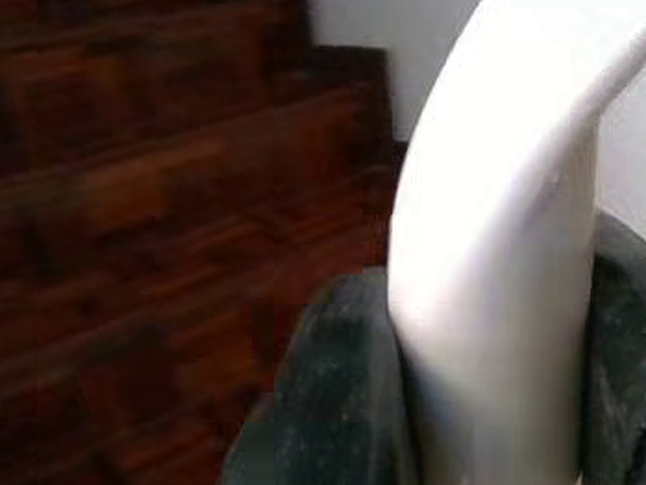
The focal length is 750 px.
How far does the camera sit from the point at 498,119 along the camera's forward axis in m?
0.065

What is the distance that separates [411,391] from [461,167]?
0.085ft

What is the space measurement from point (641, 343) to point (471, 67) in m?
0.029

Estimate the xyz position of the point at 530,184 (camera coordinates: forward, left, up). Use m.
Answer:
(0.063, -0.018, 0.005)

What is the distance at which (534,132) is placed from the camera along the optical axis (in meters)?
0.062

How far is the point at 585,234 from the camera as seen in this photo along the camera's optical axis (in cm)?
6.3

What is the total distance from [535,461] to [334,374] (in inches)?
1.10

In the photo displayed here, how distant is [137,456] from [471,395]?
87.9 centimetres

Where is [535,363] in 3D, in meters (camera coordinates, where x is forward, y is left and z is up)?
(0.070, -0.021, -0.012)

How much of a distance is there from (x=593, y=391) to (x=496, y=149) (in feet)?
0.086

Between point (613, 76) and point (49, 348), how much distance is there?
912 millimetres

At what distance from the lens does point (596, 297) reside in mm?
69

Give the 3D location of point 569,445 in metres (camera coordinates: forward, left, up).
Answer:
(0.078, -0.027, -0.022)

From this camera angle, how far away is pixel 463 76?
0.067 metres

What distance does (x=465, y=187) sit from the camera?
0.219ft

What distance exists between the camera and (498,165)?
0.065 metres

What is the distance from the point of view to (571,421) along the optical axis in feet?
0.249

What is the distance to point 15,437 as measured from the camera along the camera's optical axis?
0.873 metres
